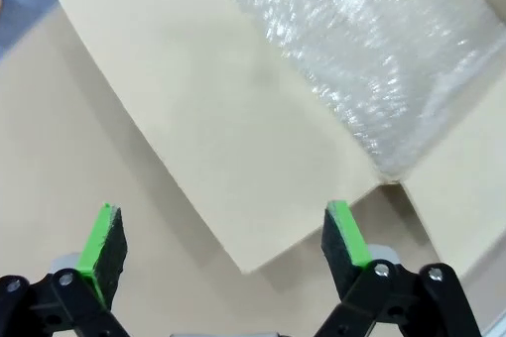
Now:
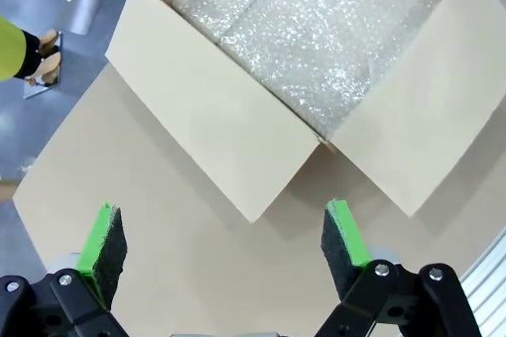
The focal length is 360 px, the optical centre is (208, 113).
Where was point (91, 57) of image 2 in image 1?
[33, 8]
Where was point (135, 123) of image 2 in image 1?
[79, 95]
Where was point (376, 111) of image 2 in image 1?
[464, 149]
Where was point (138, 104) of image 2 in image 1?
[88, 70]
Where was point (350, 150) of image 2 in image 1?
[424, 199]
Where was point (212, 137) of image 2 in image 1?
[204, 141]
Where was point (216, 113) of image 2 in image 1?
[218, 107]
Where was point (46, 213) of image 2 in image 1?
out of view
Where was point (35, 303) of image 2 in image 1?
on the gripper
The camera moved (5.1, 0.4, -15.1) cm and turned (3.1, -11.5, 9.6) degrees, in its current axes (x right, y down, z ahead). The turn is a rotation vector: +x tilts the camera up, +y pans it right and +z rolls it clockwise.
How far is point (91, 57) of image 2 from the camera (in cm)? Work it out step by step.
In image 1: (33, 8)
Lens distortion: too large to triangulate
Depth: about 189.6 cm
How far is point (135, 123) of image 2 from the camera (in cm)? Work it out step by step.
In image 1: (79, 95)
Lens distortion: too large to triangulate
Depth: about 55.3 cm
